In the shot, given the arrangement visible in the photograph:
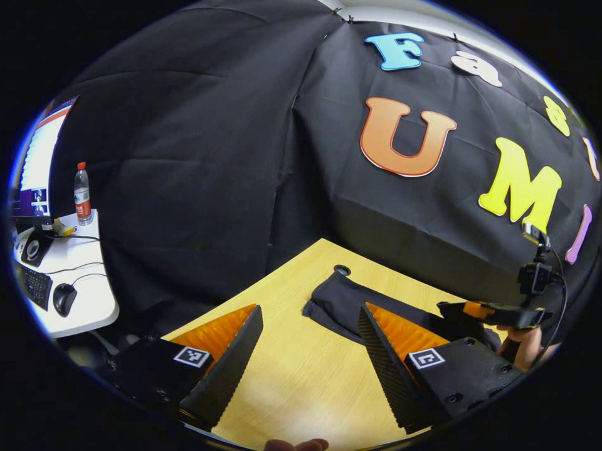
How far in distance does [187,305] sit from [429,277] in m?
0.982

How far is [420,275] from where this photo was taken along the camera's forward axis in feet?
1.929

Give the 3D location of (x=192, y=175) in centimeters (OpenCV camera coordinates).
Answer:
(-35.9, -18.7, 57.2)

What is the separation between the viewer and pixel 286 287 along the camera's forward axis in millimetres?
434

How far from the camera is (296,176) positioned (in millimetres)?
756

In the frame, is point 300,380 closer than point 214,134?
Yes

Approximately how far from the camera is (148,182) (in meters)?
0.484

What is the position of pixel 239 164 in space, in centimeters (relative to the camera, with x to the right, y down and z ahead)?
(-21.7, -24.2, 65.3)

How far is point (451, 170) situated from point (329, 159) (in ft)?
1.365

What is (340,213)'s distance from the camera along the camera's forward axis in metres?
0.694

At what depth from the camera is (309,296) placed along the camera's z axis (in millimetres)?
420

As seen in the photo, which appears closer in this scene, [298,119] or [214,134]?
[214,134]

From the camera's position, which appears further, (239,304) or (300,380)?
(239,304)

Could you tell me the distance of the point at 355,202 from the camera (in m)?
0.652

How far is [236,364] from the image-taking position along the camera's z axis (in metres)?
0.081

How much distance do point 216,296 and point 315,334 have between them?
645mm

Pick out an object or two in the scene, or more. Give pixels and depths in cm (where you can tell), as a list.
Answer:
- white desk [85, 294]
- table [292, 376]: 22.3 cm
- jeans [336, 301]: 40.5 cm

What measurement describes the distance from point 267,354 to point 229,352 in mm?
240
